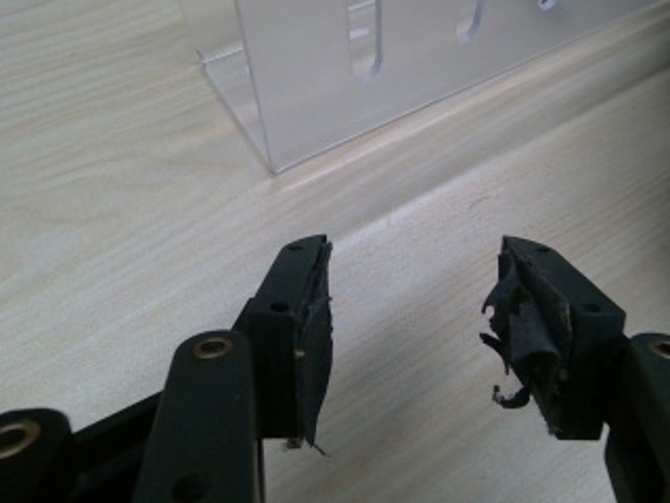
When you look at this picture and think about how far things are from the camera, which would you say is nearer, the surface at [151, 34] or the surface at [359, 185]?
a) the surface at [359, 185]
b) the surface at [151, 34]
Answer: a
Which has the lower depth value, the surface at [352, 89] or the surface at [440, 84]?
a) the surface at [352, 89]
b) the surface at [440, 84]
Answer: a
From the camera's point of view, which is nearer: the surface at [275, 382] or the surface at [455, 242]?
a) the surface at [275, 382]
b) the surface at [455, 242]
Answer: a
